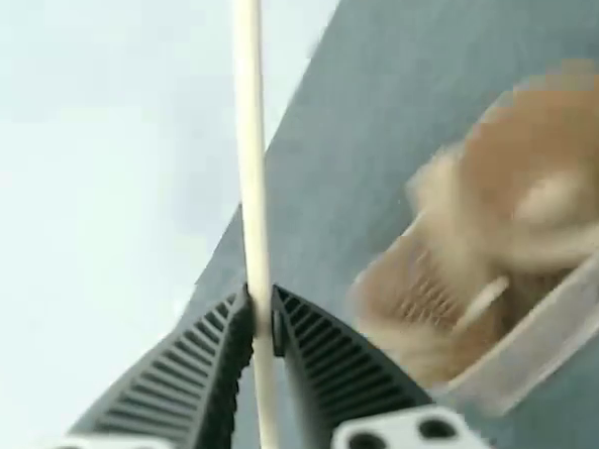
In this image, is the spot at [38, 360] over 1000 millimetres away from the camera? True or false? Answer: false
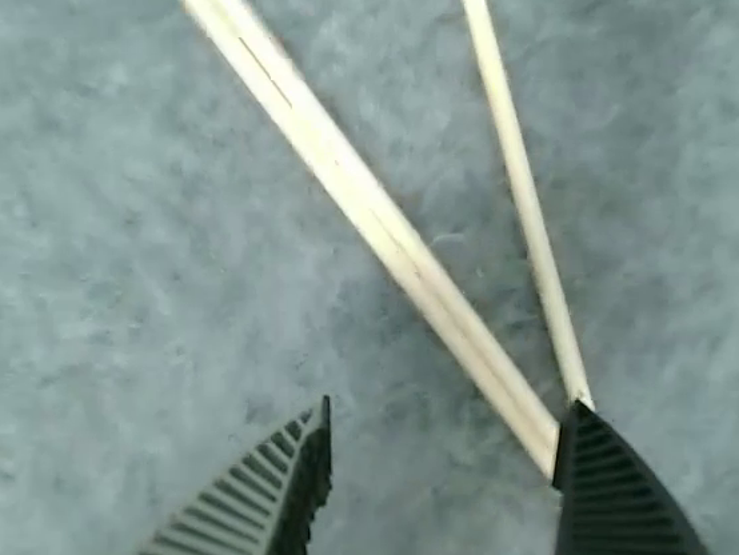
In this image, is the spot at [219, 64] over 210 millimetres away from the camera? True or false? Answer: false
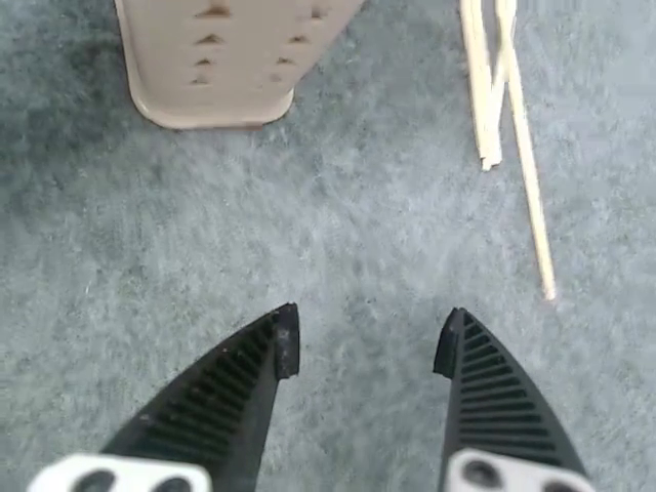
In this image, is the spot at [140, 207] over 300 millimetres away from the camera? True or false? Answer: false
